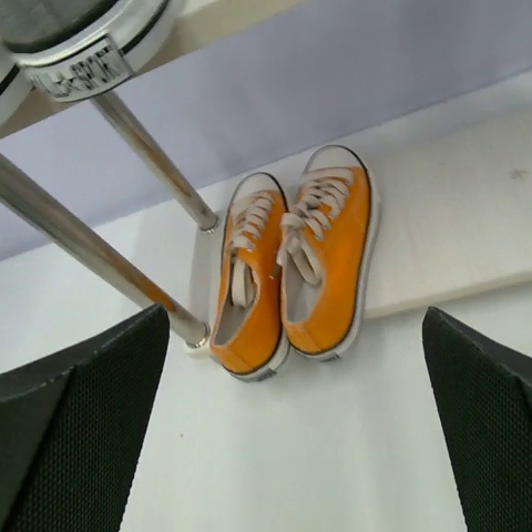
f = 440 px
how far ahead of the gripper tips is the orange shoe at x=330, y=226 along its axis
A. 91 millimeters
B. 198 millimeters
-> B. 198 millimeters
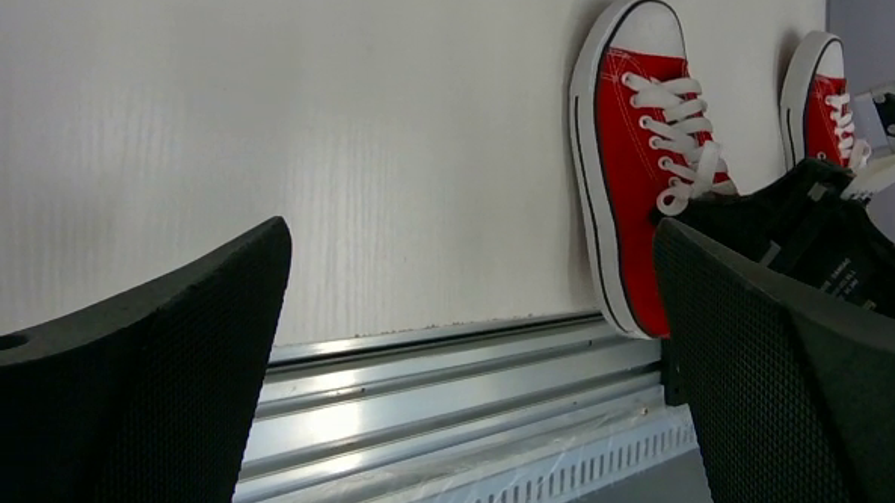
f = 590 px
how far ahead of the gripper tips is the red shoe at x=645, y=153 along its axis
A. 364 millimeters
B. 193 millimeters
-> B. 193 millimeters
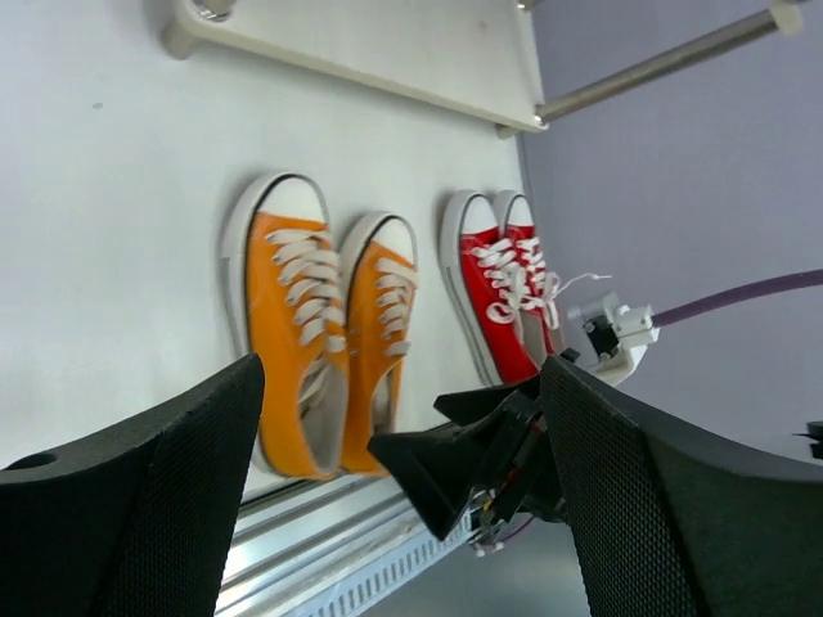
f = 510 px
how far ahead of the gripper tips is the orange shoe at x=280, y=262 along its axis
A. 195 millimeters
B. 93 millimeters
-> A. 195 millimeters
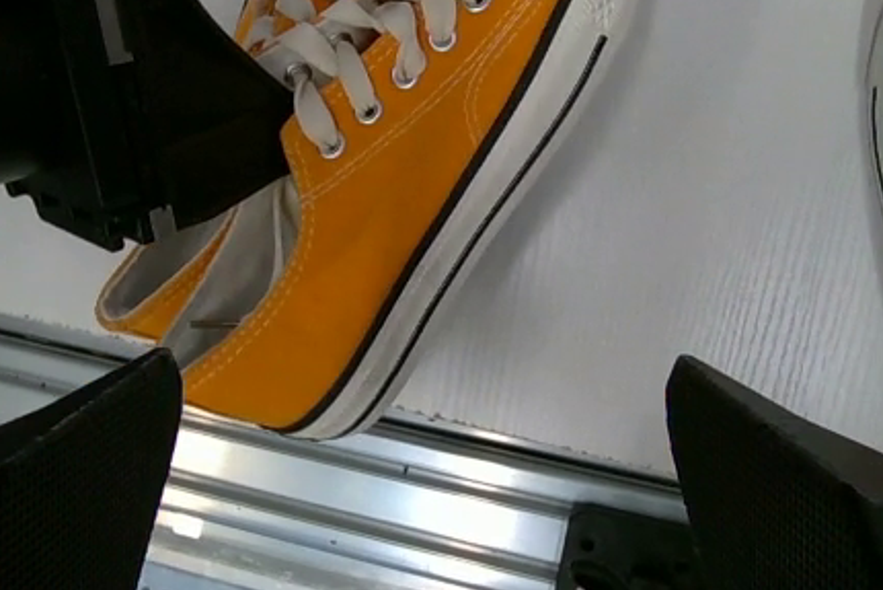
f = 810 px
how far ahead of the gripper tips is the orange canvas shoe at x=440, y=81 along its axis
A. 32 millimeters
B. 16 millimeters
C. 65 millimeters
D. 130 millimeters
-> D. 130 millimeters
